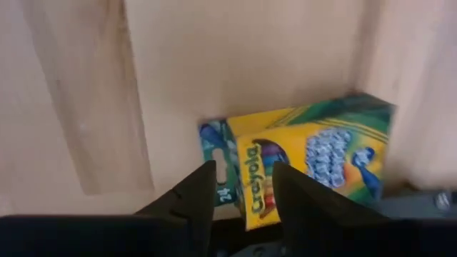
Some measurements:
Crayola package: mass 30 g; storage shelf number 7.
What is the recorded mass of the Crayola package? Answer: The recorded mass of the Crayola package is 30 g.
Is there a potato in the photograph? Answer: No, there is not.
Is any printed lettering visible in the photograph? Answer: Yes, printed lettering is visible on the yellow and green package.
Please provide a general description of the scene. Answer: A yellow and green Crayola package lies on a pale surface, with the dark fingers of a gripper in front of it at the bottom of the view. Panels or boards in pale tones surround it, and a dark object is partly visible at the lower right. The image is somewhat blurred.
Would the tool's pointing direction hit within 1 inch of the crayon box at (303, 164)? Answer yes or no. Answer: no
